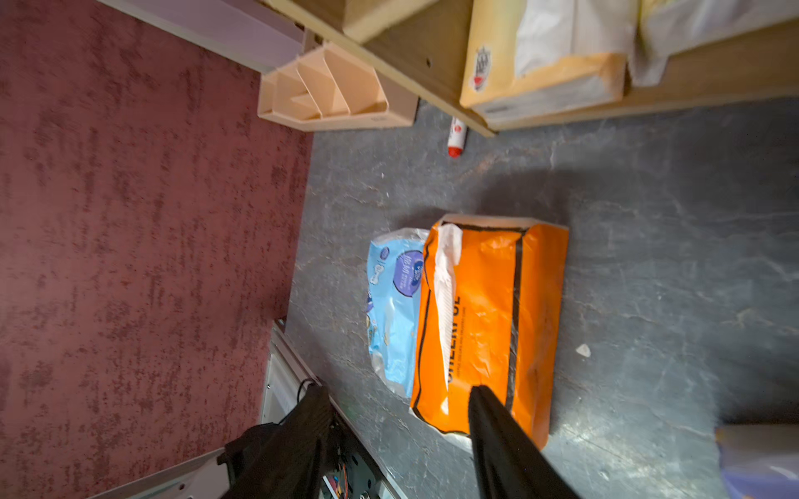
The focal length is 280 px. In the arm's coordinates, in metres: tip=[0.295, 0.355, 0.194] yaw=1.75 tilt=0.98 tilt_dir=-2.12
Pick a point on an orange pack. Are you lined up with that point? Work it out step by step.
Orange pack: pixel (488, 311)
Where the gripper would land if lowered vertically: (545, 347)
Error right in the image ≈ -0.023 m
Error up in the image ≈ 0.021 m
Image right, in the arm's axes = (cos(yaw), sin(yaw)) = (cos(1.75), sin(1.75)) = (-0.178, 0.984)
Image up, in the arm's axes = (-sin(yaw), cos(yaw)) = (-0.984, -0.178)
Move = error right * image right + error up * image up = -0.023 * (-0.178, 0.984) + 0.021 * (-0.984, -0.178) = (-0.017, -0.026) m
New position = tip + move = (0.295, 0.355) + (-0.017, -0.026) = (0.278, 0.329) m
Distance to move = sqrt((-0.017)^2 + (-0.026)^2) = 0.031 m
Lined up (within 0.02 m)? 0.031 >= 0.02, so no
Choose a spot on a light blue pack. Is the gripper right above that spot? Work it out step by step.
Light blue pack: pixel (393, 302)
Where the gripper would land if lowered vertically: (545, 347)
Error right in the image ≈ -0.150 m
Error up in the image ≈ 0.018 m
Image right, in the arm's axes = (cos(yaw), sin(yaw)) = (cos(1.75), sin(1.75)) = (-0.178, 0.984)
Image up, in the arm's axes = (-sin(yaw), cos(yaw)) = (-0.984, -0.178)
Move = error right * image right + error up * image up = -0.150 * (-0.178, 0.984) + 0.018 * (-0.984, -0.178) = (0.009, -0.151) m
New position = tip + move = (0.295, 0.355) + (0.009, -0.151) = (0.304, 0.204) m
Distance to move = sqrt(0.009^2 + (-0.151)^2) = 0.151 m
Lined up (within 0.02 m)? 0.151 >= 0.02, so no
